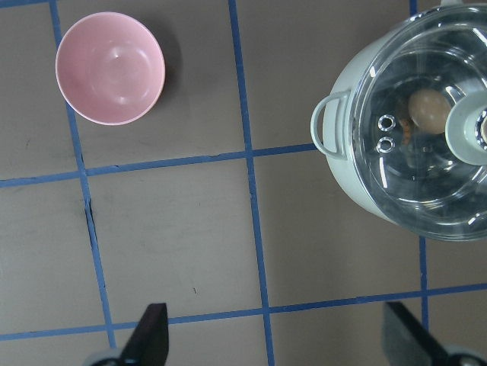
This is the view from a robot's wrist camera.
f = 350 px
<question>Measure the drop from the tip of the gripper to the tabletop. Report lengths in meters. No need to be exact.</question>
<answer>0.35 m</answer>
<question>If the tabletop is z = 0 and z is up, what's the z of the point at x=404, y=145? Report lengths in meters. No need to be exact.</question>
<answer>0.05 m</answer>
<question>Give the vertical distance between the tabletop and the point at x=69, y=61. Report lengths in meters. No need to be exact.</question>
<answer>0.04 m</answer>
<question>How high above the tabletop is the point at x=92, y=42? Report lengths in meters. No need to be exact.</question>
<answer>0.03 m</answer>
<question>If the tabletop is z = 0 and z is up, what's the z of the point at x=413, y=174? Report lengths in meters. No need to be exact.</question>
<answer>0.05 m</answer>
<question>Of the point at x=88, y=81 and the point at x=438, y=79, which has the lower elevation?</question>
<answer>The point at x=88, y=81</answer>
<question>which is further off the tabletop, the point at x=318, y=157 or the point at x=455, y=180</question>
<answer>The point at x=455, y=180</answer>
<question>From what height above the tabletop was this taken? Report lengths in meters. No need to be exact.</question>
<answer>0.50 m</answer>
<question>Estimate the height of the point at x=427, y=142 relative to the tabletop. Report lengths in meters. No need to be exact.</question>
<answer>0.05 m</answer>
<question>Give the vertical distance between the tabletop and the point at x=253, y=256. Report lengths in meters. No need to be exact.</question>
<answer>0.00 m</answer>
